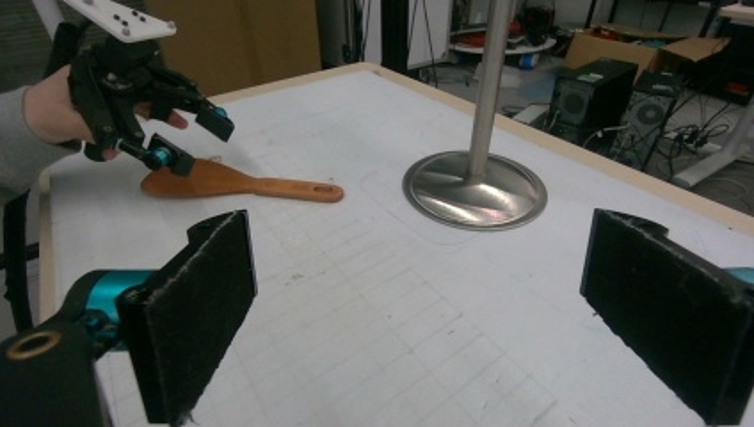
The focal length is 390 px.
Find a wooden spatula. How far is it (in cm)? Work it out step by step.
Location: (212, 180)
Opposite edges: (146, 176), (314, 182)
Span in the image = sqrt((314 - 146)^2 + (182 - 176)^2) = 168 px
True span: about 19.0 cm
Depth = focal length * true span / span in the image = 390 * 19.0 / 168 = 44.1 cm
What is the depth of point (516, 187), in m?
0.394
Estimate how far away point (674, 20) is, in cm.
268.7
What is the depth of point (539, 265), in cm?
31.5
